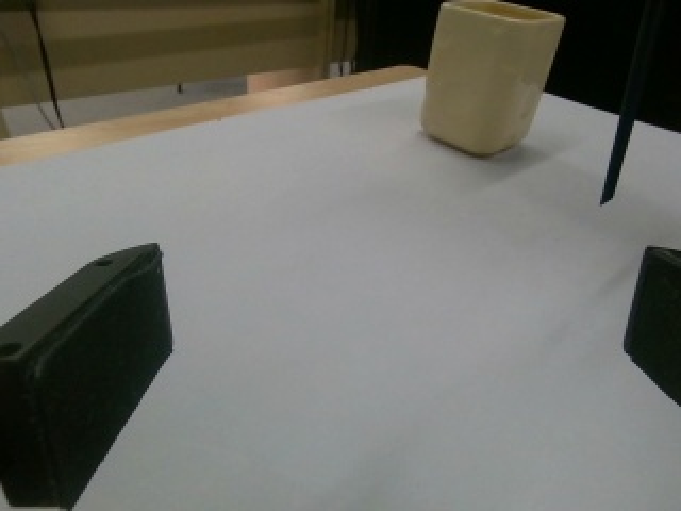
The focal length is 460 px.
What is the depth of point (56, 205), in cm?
28.6
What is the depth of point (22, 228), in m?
0.264
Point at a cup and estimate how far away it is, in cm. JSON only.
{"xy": [496, 37], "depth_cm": 34.6}
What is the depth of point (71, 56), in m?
1.319
